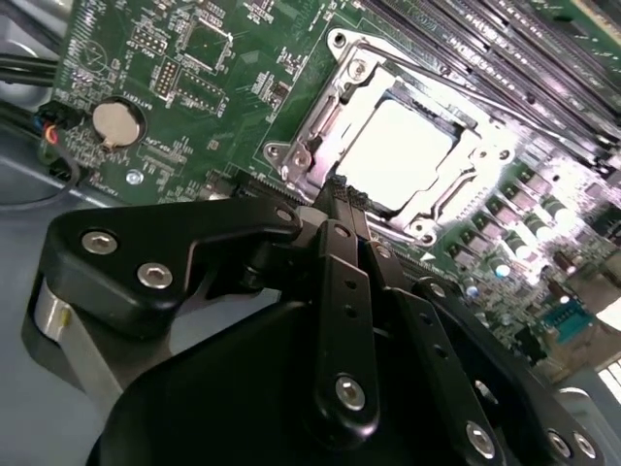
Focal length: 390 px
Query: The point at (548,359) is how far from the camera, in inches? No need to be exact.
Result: Depth: 9 in.
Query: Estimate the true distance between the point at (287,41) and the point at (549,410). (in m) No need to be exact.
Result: Approximately 0.15 m.
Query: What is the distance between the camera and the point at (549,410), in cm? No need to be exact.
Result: Approximately 8 cm.
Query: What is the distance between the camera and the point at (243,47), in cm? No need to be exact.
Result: Somewhere near 16 cm.
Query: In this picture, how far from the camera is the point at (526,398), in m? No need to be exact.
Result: 0.08 m, roughly.
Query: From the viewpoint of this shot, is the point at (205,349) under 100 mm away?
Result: yep
